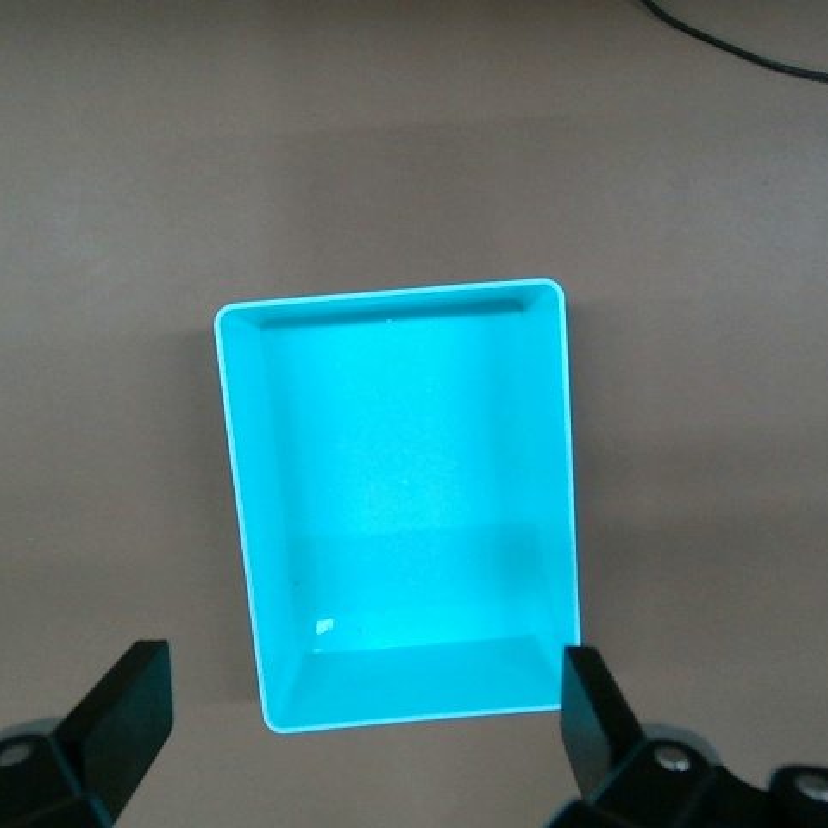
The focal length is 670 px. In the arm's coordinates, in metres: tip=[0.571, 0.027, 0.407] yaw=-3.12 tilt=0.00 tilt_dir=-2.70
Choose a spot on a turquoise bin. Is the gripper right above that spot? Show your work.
Turquoise bin: pixel (399, 418)
Going straight down, the gripper lands at: (397, 432)
Error right in the picture ≈ 0.002 m
Error up in the picture ≈ 0.012 m
Picture right, in the arm's axes = (cos(yaw), sin(yaw)) = (cos(-3.12), sin(-3.12)) = (-1.000, -0.022)
Picture up, in the arm's axes = (-sin(yaw), cos(yaw)) = (0.022, -1.000)
Move = error right × picture right + error up × picture up = 0.002 × (-1.000, -0.022) + 0.012 × (0.022, -1.000) = (-0.002, -0.012) m
Target = tip + move = (0.571, 0.027) + (-0.002, -0.012) = (0.569, 0.015) m
Distance to move = √((-0.002)² + (-0.012)²) = 0.012 m
Lined up (within 0.02 m)? 0.012 < 0.02, so yes
